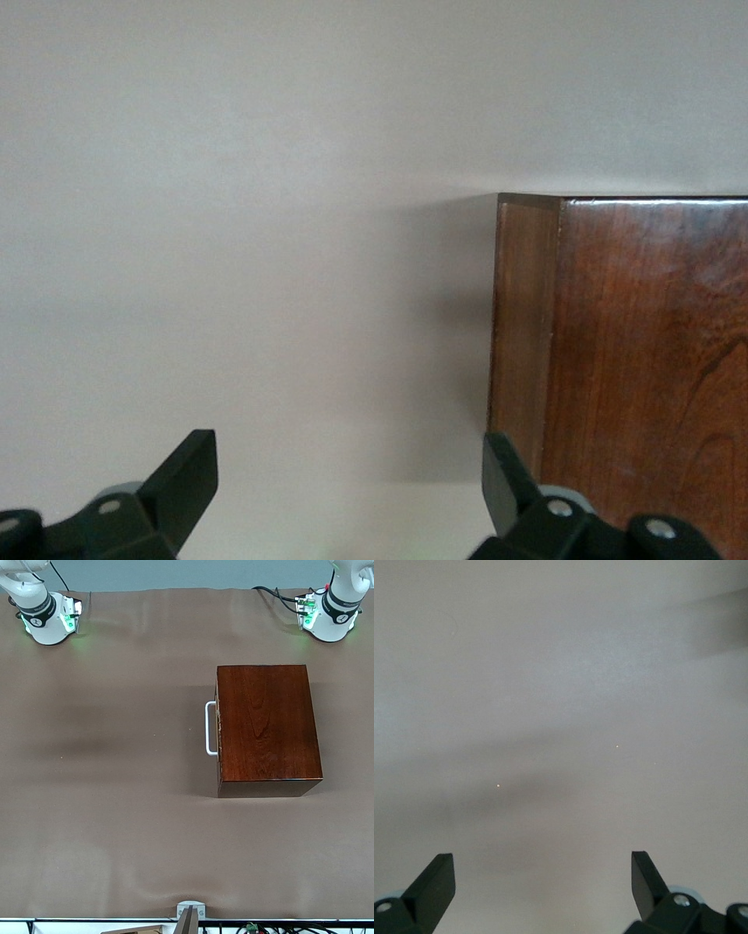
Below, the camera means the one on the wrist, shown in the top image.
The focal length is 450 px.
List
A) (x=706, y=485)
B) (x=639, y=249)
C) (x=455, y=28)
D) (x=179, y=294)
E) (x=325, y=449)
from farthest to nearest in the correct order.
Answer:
(x=325, y=449) > (x=179, y=294) > (x=455, y=28) > (x=706, y=485) > (x=639, y=249)

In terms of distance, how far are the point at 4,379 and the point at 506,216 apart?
709 mm

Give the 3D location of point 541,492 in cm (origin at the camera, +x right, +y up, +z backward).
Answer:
(4.4, -5.6, -12.1)

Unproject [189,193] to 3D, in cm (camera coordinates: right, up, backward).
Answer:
(-23.5, 11.6, -56.6)

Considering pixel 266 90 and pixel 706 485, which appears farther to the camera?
pixel 266 90

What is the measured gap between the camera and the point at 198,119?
0.547 metres

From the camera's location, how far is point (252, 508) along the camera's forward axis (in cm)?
66.1

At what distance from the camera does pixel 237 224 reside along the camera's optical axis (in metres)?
0.573

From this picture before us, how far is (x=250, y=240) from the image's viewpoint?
0.577 meters

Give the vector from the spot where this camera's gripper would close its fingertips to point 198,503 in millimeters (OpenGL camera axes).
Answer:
(-43, -3, 31)

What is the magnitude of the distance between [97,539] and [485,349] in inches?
21.44

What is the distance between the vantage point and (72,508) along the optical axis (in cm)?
66.7

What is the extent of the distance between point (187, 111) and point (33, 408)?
0.471 meters

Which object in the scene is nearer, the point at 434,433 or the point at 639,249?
the point at 639,249

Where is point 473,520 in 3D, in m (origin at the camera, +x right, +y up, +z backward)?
(0.140, -0.343, -0.657)

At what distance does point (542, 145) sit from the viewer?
0.545 meters

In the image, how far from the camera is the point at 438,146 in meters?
0.548

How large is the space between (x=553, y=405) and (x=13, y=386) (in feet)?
2.305

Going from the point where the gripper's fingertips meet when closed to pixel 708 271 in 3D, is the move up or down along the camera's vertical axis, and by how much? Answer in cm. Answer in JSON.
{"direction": "up", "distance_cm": 7.3}

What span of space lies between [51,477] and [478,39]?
83.2 centimetres

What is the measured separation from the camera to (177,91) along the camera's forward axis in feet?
1.774

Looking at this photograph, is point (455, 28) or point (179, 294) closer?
point (455, 28)

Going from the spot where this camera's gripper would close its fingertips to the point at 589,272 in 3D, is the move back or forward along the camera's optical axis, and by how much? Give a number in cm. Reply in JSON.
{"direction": "forward", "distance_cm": 19.9}

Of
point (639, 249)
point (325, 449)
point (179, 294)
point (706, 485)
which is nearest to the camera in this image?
point (639, 249)

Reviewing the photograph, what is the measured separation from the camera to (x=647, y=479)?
0.404 m

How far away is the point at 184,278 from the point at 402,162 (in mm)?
319

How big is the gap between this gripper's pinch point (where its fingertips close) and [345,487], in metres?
0.538
